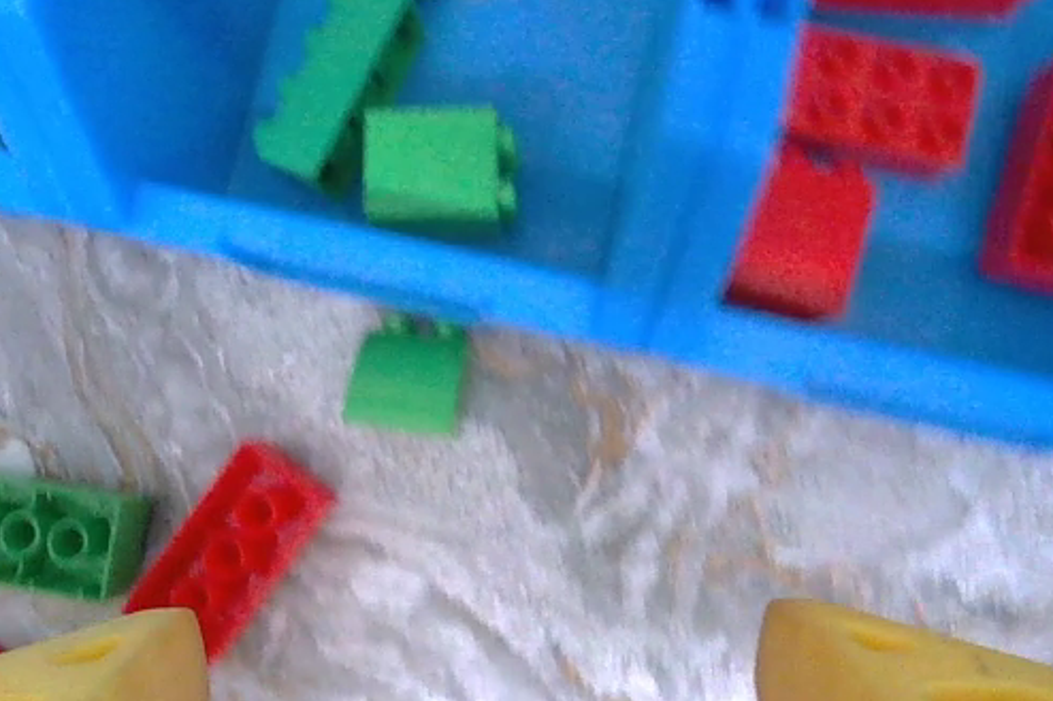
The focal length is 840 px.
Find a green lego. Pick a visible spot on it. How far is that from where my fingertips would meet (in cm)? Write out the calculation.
Where the fingertips would meet: at (483, 646), depth ≈ 9.3 cm
Green lego: at (9, 531), depth ≈ 25.5 cm
Ahead = object depth − fingertip depth = 25.5 − 9.3 = 16.2 cm
Right of the fingertips ≈ -14.4 cm
Down from the fingertips ≈ 2.6 cm
Distance = √(ahead² + right² + down²) = √(16.2² + (-14.4)² + 2.6²) = 21.8 cm
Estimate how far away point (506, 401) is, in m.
0.265
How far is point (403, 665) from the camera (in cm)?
26.0
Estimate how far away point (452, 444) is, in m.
0.265
